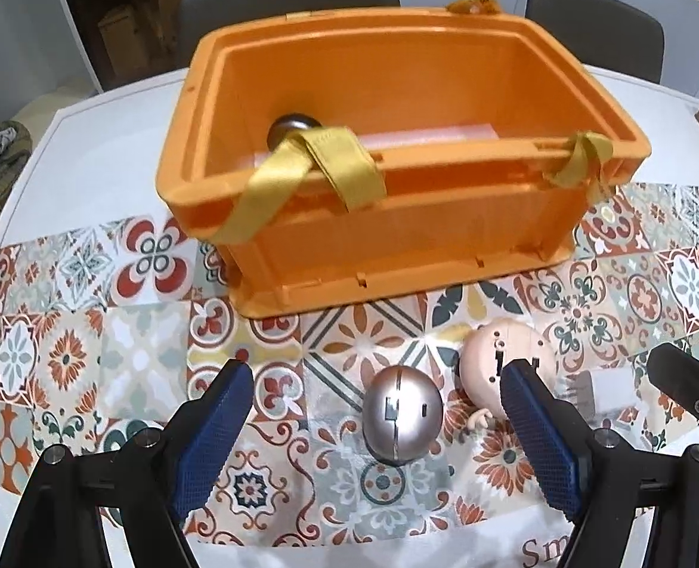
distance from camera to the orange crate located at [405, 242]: 237 millimeters.
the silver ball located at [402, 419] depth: 213 millimeters.
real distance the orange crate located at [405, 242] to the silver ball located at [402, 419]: 113 millimeters.
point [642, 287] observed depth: 278 millimeters.
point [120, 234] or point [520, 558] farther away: Point [120, 234].
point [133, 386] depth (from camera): 253 millimeters.
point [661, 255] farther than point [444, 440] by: 61 millimeters.
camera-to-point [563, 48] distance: 221 millimeters.
